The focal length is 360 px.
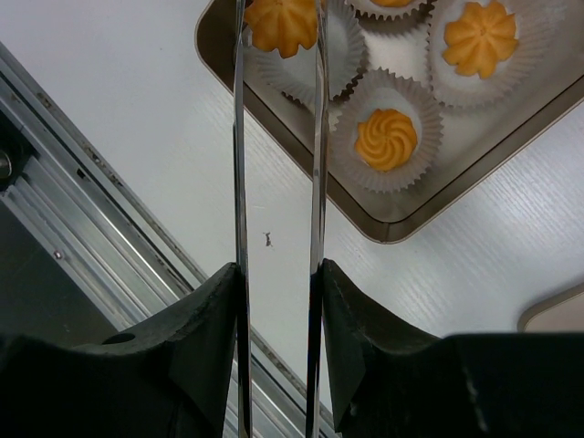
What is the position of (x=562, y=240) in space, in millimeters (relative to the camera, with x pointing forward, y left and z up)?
(240, -181, -13)

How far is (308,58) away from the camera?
0.25m

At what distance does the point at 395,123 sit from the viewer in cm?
23.9

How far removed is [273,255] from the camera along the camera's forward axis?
1.002ft

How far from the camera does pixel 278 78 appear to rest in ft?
0.81

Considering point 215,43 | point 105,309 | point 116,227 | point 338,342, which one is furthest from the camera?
point 105,309

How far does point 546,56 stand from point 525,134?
53 mm

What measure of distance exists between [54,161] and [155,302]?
169 millimetres

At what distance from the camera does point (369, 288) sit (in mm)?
288

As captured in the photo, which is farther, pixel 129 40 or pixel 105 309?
pixel 105 309

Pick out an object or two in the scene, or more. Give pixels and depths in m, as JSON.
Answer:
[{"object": "cookie", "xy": [278, 23], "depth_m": 0.150}]

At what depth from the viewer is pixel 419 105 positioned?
0.751 feet

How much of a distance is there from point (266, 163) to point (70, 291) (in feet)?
0.88

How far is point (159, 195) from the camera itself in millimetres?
323

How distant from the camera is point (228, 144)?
29.1cm

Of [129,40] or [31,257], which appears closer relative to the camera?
[129,40]

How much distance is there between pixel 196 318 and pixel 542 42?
0.759 ft

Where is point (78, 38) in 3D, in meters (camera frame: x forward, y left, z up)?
(0.305, 0.184, 0.157)
